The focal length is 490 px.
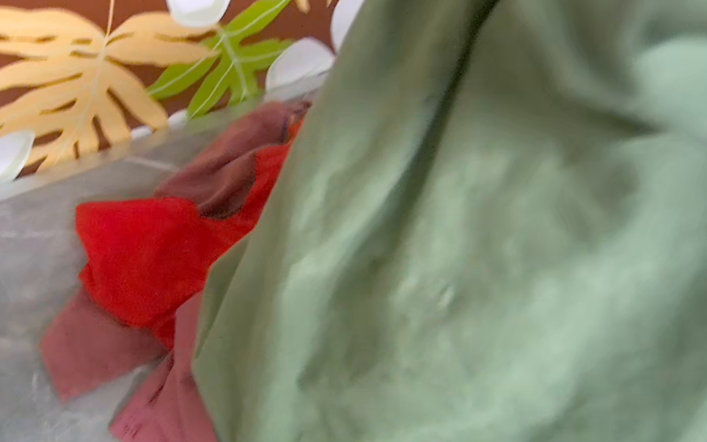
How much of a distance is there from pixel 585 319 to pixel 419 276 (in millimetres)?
50

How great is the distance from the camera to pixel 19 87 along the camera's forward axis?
1.314 ft

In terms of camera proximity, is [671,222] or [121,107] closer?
[671,222]

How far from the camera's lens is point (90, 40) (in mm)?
419

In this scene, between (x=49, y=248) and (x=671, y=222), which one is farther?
(x=49, y=248)

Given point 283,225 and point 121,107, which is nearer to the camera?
point 283,225

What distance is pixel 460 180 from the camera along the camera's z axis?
0.16 meters

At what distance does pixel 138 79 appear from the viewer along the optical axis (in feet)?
1.58

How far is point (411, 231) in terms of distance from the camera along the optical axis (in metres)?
0.17

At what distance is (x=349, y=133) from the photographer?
0.535 feet

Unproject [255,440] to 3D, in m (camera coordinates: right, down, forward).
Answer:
(-0.041, 0.083, 0.194)

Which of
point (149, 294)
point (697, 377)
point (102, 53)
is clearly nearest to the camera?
point (697, 377)

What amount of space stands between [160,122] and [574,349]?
0.49 metres

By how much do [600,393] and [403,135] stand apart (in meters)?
0.10

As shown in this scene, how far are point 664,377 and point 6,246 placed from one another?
460 mm

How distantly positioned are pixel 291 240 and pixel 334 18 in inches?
19.76

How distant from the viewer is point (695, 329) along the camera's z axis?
0.553 feet

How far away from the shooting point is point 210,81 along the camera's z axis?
0.55m

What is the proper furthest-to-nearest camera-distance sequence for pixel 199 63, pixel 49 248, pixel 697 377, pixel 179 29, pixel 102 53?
1. pixel 199 63
2. pixel 179 29
3. pixel 102 53
4. pixel 49 248
5. pixel 697 377

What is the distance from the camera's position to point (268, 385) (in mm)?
189

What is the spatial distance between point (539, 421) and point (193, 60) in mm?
463

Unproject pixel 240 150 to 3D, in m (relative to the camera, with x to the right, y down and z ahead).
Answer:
(-0.111, -0.063, 0.461)

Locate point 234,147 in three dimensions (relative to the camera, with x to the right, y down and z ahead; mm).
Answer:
(-117, -66, 461)
